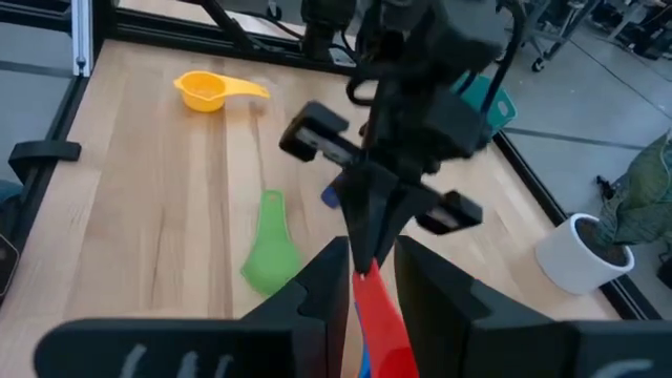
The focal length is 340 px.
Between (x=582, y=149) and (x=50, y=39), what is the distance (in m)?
3.337

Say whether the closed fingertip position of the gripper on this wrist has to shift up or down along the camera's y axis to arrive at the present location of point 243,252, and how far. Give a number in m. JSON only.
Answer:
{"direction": "down", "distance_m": 0.050}

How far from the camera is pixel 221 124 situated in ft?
1.607

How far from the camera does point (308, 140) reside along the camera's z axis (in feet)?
0.849

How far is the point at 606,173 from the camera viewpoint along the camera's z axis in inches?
103.56

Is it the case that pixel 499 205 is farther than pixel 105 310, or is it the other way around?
pixel 499 205

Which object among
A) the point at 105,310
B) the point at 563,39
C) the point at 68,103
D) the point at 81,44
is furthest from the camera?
the point at 563,39

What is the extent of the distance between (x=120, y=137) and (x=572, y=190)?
2675 mm

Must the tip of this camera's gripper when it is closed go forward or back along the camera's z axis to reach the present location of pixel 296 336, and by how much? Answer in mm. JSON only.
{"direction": "back", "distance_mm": 72}

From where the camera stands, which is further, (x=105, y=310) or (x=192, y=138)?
(x=192, y=138)

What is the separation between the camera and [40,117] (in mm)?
404

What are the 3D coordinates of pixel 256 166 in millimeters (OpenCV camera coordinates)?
(-109, -31, 458)

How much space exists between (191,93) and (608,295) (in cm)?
67.1

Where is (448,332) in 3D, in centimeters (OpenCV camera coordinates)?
(2.1, 2.7, 6.5)

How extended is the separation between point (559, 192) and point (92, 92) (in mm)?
2534

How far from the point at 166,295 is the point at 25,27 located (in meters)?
0.486

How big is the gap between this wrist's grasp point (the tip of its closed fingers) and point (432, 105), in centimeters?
15.9

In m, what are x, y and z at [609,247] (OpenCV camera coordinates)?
(0.366, 0.078, 0.453)

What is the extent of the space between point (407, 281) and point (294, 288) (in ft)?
0.111

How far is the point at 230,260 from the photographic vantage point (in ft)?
1.179

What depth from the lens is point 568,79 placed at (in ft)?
12.487

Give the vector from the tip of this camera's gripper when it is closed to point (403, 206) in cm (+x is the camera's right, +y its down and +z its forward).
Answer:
(4.0, -0.6, 15.3)

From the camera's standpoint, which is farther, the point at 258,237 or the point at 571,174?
the point at 571,174

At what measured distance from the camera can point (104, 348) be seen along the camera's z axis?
0.118 feet

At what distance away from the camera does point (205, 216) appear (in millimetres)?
385

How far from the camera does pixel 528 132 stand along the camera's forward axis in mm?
2661

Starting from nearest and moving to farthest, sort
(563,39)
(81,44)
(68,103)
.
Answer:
(68,103), (81,44), (563,39)
